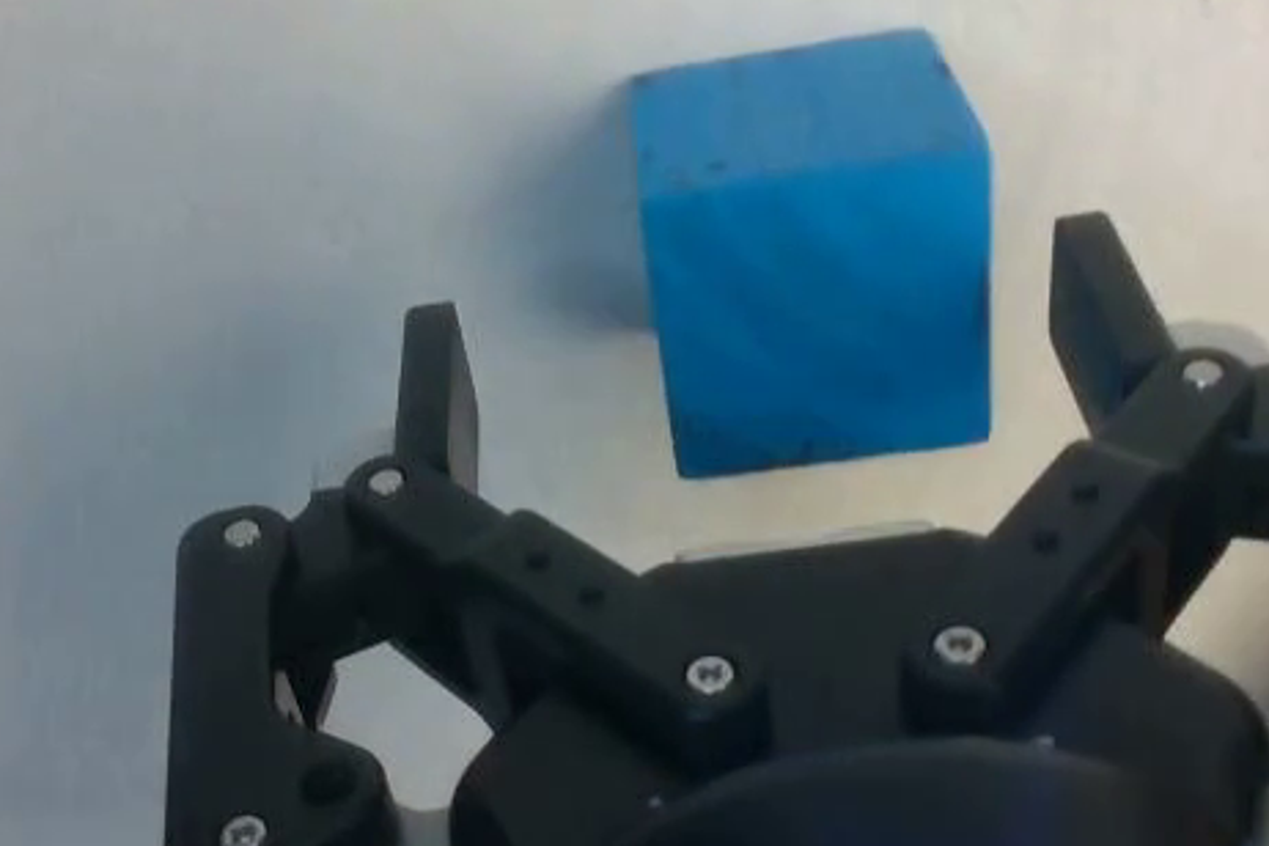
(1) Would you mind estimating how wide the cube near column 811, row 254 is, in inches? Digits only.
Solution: 1.9
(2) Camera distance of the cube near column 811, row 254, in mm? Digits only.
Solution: 238
